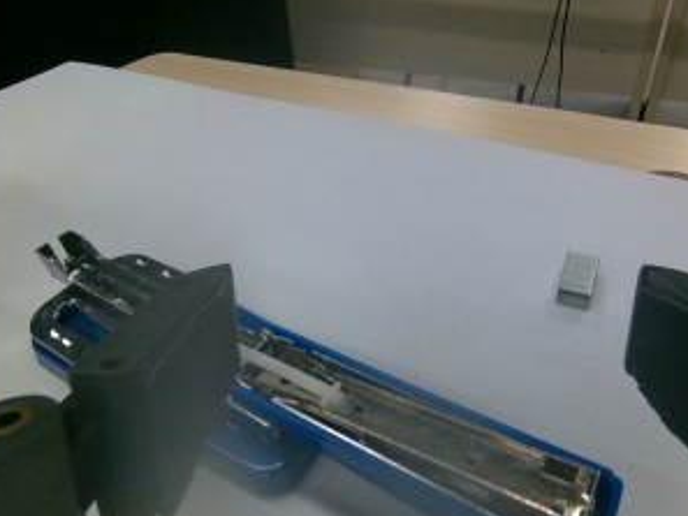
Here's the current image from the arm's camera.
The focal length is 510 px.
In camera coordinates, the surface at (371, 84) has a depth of 44.0 cm.
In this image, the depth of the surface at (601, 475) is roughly 10.7 cm.
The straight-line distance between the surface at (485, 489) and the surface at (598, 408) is 7.1 cm.
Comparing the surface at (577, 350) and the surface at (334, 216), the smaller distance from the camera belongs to the surface at (577, 350).
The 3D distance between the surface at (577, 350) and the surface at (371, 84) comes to 32.9 cm.
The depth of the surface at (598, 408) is 15.8 cm.
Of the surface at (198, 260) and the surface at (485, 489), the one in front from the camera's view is the surface at (485, 489).
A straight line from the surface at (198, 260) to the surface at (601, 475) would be 19.5 cm long.
